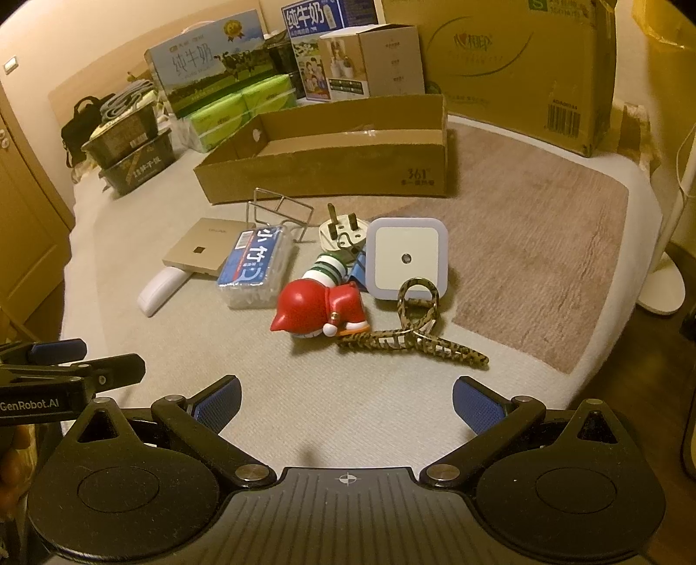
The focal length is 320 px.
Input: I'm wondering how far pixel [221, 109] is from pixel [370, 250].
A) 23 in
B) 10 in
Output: A)
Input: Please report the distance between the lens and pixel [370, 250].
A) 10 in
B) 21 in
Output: A)
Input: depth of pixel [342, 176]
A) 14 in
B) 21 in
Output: A)
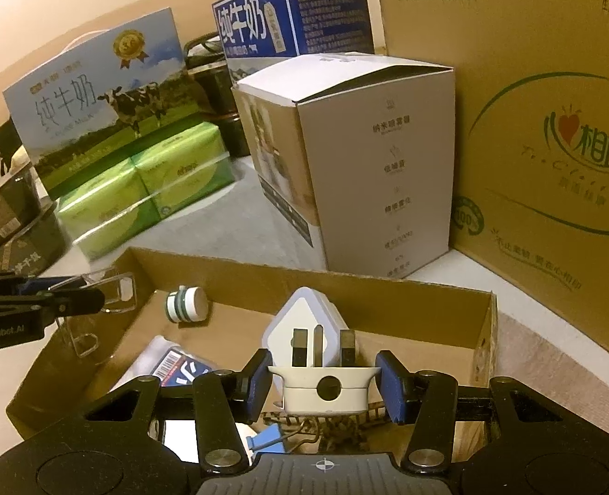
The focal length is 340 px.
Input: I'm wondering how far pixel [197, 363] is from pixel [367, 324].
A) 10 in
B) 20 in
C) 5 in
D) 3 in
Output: C)
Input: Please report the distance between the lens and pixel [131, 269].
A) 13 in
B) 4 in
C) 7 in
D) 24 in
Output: A)
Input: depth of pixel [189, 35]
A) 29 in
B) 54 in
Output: B)
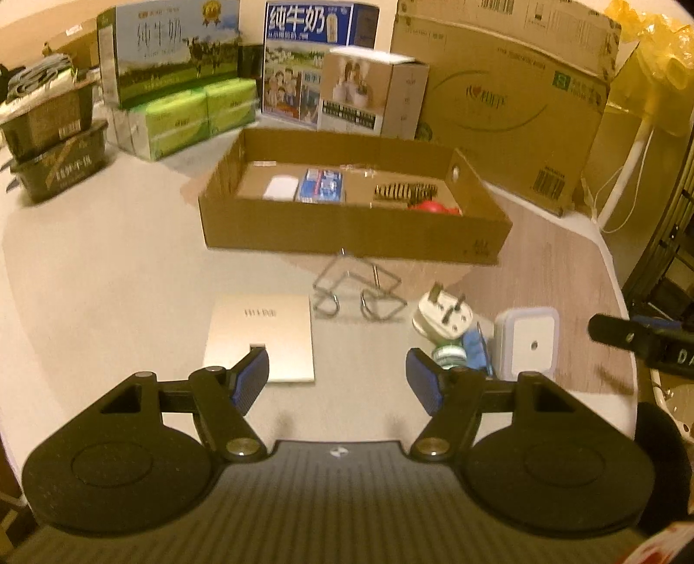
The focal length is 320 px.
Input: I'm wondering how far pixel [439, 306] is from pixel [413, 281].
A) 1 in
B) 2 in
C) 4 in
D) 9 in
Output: B)
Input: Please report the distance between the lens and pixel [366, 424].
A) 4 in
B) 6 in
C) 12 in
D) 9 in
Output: D)
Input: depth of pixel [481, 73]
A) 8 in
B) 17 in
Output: B)
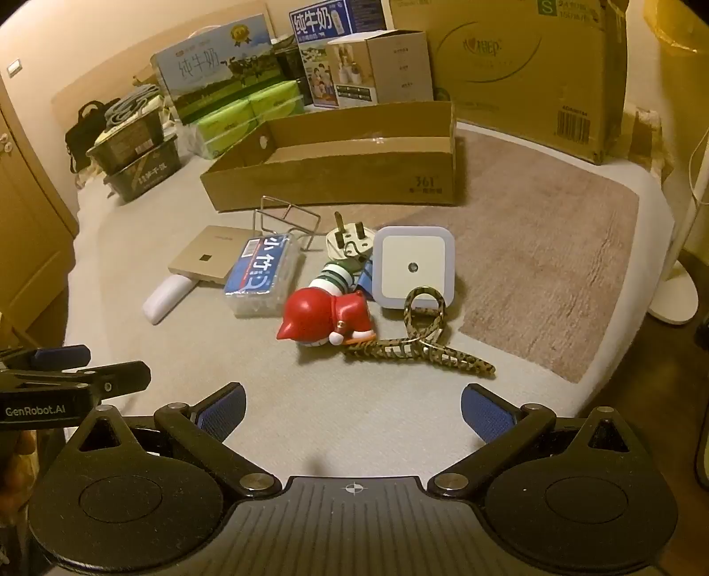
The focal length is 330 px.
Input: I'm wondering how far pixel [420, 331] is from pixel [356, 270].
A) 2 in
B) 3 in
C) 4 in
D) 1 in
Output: C)
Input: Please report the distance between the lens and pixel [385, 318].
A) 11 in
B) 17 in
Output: A)
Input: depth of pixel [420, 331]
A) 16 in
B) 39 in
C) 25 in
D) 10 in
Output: D)
